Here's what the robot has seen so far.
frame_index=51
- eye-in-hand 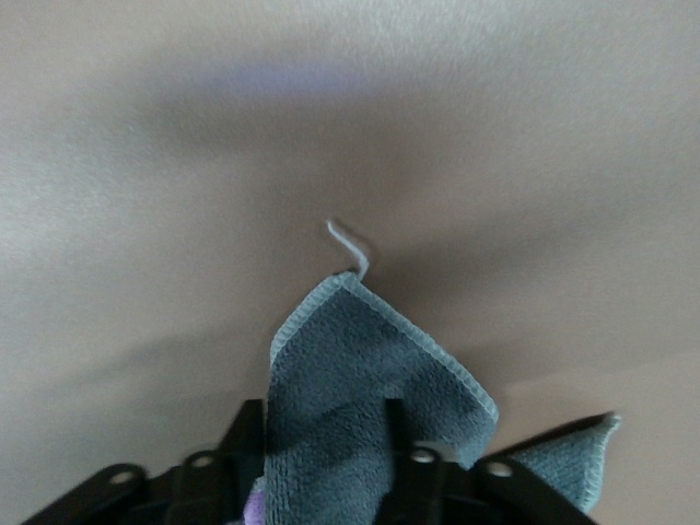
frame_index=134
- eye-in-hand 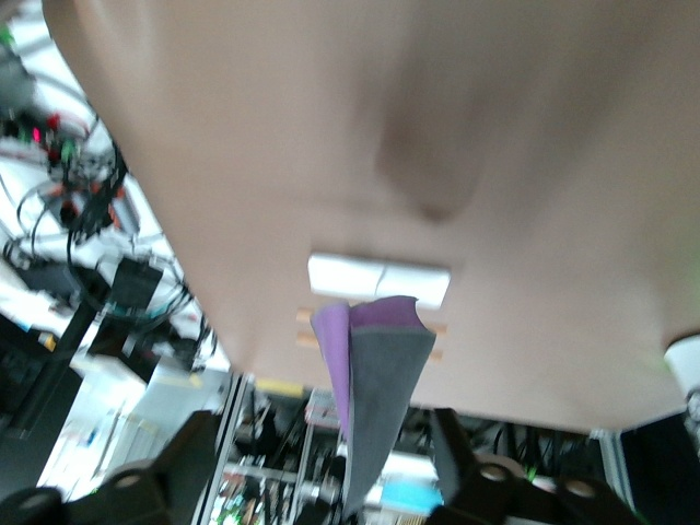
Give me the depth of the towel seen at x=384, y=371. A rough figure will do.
296 mm
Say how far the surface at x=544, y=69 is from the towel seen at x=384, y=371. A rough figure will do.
324 mm
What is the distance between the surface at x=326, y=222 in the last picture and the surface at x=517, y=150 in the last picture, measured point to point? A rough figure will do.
285 mm
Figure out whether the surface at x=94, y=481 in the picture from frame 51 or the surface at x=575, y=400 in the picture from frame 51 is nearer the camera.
The surface at x=94, y=481 in the picture from frame 51
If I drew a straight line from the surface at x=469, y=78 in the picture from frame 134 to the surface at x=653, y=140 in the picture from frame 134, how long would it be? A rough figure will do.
209 mm
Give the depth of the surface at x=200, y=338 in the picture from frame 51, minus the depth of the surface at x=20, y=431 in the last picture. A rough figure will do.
-664 mm
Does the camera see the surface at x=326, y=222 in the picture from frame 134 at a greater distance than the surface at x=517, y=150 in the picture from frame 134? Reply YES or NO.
YES
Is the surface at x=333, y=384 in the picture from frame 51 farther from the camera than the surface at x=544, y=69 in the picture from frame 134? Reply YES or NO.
NO
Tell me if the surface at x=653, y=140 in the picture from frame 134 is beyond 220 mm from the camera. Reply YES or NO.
YES
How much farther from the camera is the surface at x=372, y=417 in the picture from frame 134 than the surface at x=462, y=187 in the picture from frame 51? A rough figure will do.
156 mm
